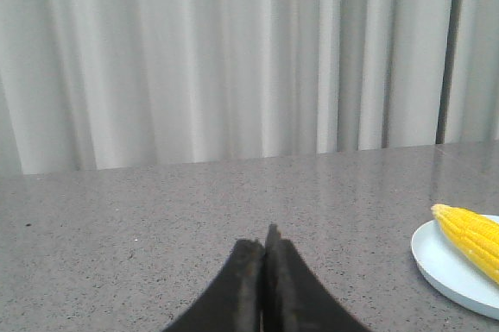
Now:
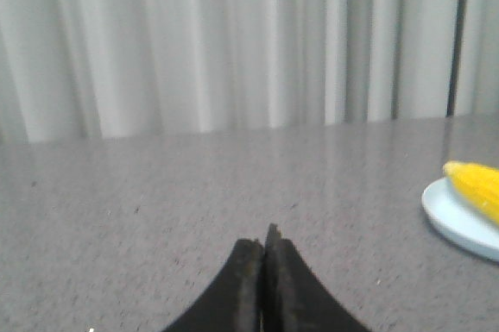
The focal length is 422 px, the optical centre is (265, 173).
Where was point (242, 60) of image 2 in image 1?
[235, 92]
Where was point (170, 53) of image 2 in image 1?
[164, 86]
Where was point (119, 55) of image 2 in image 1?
[114, 89]
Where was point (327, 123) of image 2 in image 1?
[319, 152]
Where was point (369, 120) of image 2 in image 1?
[361, 149]
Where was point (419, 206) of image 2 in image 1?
[408, 250]
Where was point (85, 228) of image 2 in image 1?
[81, 276]
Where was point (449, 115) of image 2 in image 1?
[438, 144]
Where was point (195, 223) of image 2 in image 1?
[189, 270]
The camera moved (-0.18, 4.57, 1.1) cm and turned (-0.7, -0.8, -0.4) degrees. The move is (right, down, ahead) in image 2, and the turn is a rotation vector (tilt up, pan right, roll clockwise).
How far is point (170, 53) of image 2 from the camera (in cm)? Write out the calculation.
Same point in image 1: (164, 86)
Lens distortion: small
Corrected for the turn = (164, 86) rotated by (0.7, 0.8, 0.4) degrees = (171, 80)
Parallax in y = 80 - 53 = 27 px
Pixels from centre = 80 - 173 = -93 px
Depth = (focal length × move down - pixels from centre × move ahead) / parallax = (422 × 4.57 - (-93) × 1.1) / 27 = (1928.54 - (-102.3)) / 27 = 2030.84 / 27 = 75.2 cm
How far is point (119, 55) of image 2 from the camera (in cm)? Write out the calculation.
Same point in image 1: (114, 89)
Lens distortion: small
Corrected for the turn = (114, 89) rotated by (0.7, 0.8, 0.4) degrees = (121, 83)
Parallax in y = 83 - 55 = 28 px
Pixels from centre = 83 - 173 = -90 px
Depth = (focal length × move down - pixels from centre × move ahead) / parallax = (422 × 4.57 - (-90) × 1.1) / 28 = (1928.54 - (-99)) / 28 = 2027.54 / 28 = 72.4 cm
